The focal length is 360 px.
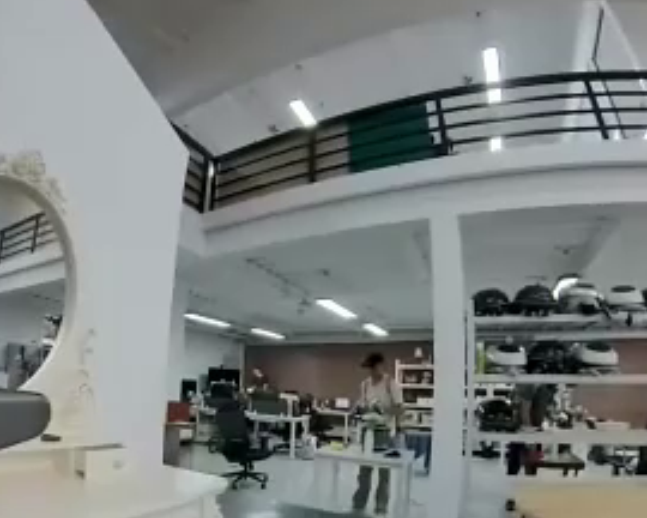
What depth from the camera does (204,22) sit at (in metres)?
4.164

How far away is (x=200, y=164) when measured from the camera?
4004mm

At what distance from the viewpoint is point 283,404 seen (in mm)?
5127

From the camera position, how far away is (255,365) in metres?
5.518

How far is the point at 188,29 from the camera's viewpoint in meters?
4.214

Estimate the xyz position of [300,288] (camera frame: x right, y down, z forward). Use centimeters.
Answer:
(-30.7, 40.1, 494.7)

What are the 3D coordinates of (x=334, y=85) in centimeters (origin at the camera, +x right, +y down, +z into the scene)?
(17.3, -238.5, 496.3)

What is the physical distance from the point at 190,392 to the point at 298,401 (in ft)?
5.552

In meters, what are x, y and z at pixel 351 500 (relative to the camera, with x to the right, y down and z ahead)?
(0.328, 2.344, 3.039)

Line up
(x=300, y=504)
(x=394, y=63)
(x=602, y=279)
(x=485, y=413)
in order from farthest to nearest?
(x=394, y=63) > (x=602, y=279) > (x=300, y=504) > (x=485, y=413)

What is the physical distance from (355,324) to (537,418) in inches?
119.02

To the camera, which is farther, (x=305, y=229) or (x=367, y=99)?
(x=367, y=99)

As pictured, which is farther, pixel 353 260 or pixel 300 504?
pixel 353 260

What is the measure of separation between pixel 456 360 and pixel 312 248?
1.828m

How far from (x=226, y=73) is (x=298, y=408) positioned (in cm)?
492.3

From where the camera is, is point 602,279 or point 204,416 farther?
point 204,416

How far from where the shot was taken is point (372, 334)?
5.714 metres

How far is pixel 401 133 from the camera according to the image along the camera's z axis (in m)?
3.415

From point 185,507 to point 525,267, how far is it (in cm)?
439.1

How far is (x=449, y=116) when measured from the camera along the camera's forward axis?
10.987 ft

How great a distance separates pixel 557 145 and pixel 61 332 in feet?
10.858

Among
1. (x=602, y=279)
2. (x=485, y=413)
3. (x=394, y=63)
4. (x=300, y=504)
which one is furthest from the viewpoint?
(x=394, y=63)

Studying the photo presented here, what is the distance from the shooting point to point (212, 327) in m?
5.178
